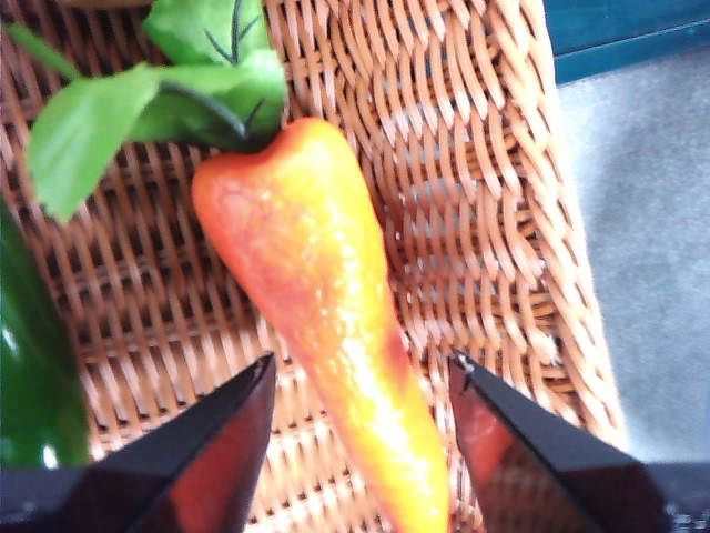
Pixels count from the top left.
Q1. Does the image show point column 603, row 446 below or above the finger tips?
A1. below

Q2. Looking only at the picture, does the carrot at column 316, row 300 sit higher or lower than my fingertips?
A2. higher

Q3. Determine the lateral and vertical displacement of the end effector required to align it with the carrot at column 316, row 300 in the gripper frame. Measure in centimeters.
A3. left by 1.2 centimeters and up by 2.1 centimeters

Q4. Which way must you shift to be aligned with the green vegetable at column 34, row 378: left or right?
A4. left

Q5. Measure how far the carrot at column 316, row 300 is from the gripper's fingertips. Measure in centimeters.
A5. 2.5 centimeters

